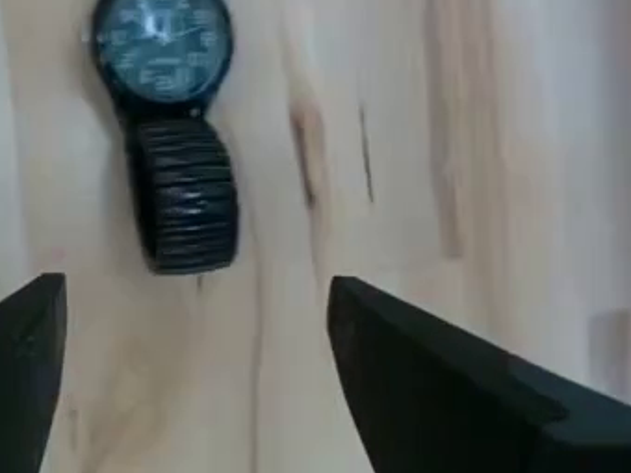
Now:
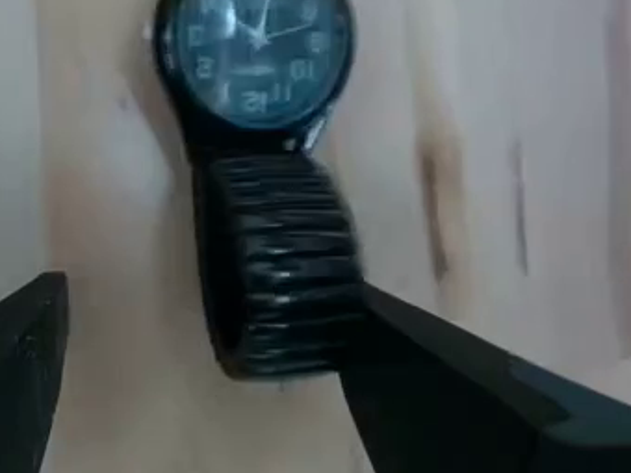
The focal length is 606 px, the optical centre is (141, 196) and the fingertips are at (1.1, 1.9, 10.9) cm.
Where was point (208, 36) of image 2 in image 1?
[128, 37]
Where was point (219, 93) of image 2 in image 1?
[139, 78]
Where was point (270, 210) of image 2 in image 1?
[178, 154]
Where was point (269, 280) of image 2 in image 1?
[180, 199]
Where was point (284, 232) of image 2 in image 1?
[191, 168]
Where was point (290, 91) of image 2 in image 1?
[189, 74]
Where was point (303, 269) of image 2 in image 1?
[204, 191]
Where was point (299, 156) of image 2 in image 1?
[199, 120]
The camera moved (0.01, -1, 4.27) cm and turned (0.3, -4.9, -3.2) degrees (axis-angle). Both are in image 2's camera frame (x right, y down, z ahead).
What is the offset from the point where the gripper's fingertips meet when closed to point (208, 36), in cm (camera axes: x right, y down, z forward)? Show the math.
In image 1: (128, 37)
Lens distortion: small, but the shift is too small to rely on once the turn is undone
Estimated depth ≈ 10.2 cm
Right of the camera = (x − centre x) × depth / focal length = (208 − 141) × 10.2 / 606 = 1.1 cm
Down from the camera = (y − centre y) × depth / focal length = (36 − 196) × 10.2 / 606 = -2.7 cm
Offset = (right, down, depth) − fingertips = (1.1, -2.7, 10.2) − (1.1, 1.9, 10.9) = (0.0, -4.6, -0.7) cm
Between the fingers? no
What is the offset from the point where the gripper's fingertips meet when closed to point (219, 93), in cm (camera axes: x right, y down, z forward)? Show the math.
In image 1: (139, 78)
Lens distortion: small
Without the rotation = (139, 78) rotated by (-0.3, 4.9, 3.2) degrees = (197, 82)
Shift in x = 197 − 219 = -22 px
Pixels from centre = 197 − 141 = 56 px
Depth = (focal length × move right − pixels from centre × move ahead) / shift = (606 × 0.01 − 56 × 4.27) / (-22) = (6.06 − 239.12) / (-22) = -233.06 / (-22) = 10.6 cm
Right of the camera = (x − centre x) × depth / focal length = (219 − 141) × 10.6 / 606 = 1.4 cm
Down from the camera = (y − centre y) × depth / focal length = (93 − 196) × 10.6 / 606 = -1.8 cm
Offset = (right, down, depth) − fingertips = (1.4, -1.8, 10.6) − (1.1, 1.9, 10.9) = (0.3, -3.7, -0.3) cm
Between the fingers? no
